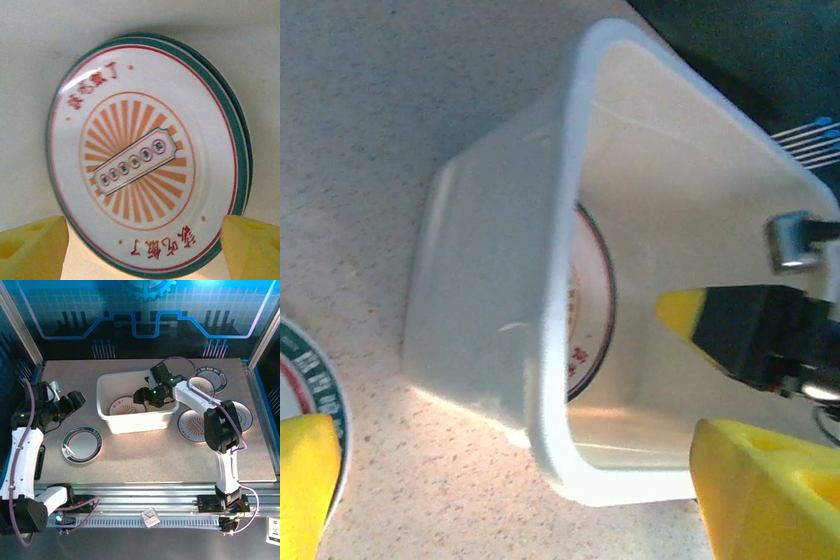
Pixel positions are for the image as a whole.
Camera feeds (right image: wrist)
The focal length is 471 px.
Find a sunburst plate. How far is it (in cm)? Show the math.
Pixel: (592, 301)
Opposite edges: (590, 382), (592, 222)
Span in pixels = sqrt((592 - 590)^2 + (382 - 222)^2) = 160 px
Actual span ≈ 13.9 cm
Depth = focal length * actual span / span in pixels = 471 * 13.9 / 160 = 40.9 cm
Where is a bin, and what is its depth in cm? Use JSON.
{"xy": [482, 308], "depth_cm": 24.1}
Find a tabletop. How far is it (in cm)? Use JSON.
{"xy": [302, 127], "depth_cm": 30.4}
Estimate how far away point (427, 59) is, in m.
0.367
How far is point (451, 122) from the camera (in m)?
0.376
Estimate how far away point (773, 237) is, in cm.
33.1
